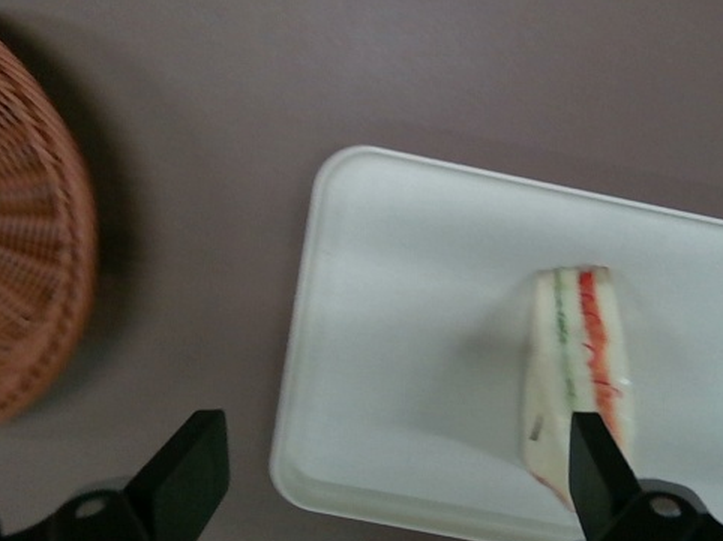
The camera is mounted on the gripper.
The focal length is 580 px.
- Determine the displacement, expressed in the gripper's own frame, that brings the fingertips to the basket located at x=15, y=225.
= Left: 10.5 inches; up: 0.8 inches; forward: 8.7 inches
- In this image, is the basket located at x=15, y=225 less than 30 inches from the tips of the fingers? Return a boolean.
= True
